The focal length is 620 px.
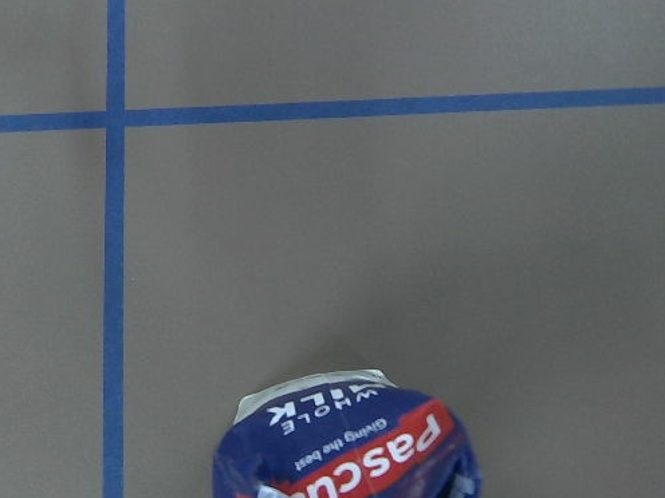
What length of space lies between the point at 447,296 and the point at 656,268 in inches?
4.50

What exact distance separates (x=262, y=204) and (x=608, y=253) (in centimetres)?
18.7

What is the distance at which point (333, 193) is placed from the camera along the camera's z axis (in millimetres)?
336

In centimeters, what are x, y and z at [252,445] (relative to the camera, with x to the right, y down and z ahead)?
(-3.1, 7.6, 24.2)

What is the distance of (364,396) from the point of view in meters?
0.247

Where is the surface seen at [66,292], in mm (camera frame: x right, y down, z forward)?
(-138, 23, 321)

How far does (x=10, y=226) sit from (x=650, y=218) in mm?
343

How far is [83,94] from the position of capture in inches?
13.35

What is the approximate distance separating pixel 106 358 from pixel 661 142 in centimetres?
32.1

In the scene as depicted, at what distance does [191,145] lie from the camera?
33.7cm

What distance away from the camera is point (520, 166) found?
34.3 centimetres

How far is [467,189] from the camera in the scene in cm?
34.0

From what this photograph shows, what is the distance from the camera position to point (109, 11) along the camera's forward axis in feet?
1.141

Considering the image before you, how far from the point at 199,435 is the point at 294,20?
231mm

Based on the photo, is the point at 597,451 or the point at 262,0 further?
the point at 262,0

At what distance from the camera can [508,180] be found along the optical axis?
1.120 ft

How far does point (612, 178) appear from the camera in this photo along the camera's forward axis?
344 millimetres

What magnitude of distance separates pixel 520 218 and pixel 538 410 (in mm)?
100

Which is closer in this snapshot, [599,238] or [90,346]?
[90,346]

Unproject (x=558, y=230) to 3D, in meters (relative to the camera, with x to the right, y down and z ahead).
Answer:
(0.121, -0.010, 0.338)
